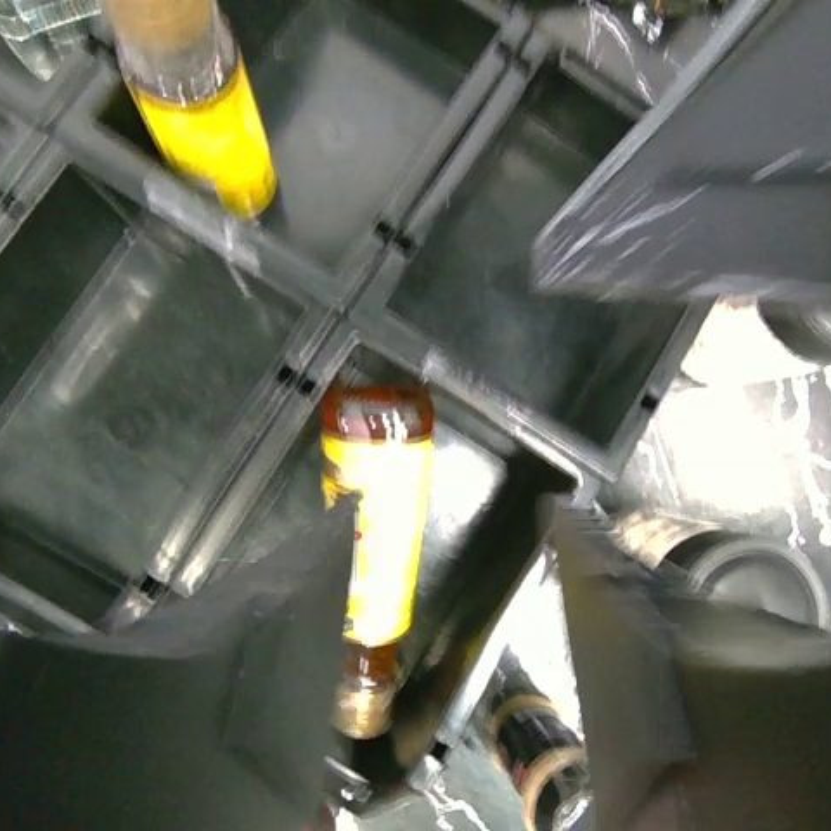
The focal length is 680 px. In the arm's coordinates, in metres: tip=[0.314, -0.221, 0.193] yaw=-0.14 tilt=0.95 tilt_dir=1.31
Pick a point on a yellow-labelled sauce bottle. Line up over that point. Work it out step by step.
Yellow-labelled sauce bottle: pixel (380, 428)
Where the gripper would land: (413, 492)
Offset right in the image: about -0.014 m
Offset up in the image: about 0.023 m
Image right, in the arm's axes = (cos(yaw), sin(yaw)) = (cos(-0.14), sin(-0.14)) = (0.990, -0.140)
Image up, in the arm's axes = (-sin(yaw), cos(yaw)) = (0.140, 0.990)
Move = offset right * image right + offset up * image up = -0.014 * (0.990, -0.140) + 0.023 * (0.140, 0.990) = (-0.011, 0.025) m
Target = tip + move = (0.314, -0.221) + (-0.011, 0.025) = (0.303, -0.196) m
Distance to move = sqrt((-0.011)^2 + 0.025^2) = 0.027 m
Already lined up (within 0.02 m)? 0.027 >= 0.02, so no
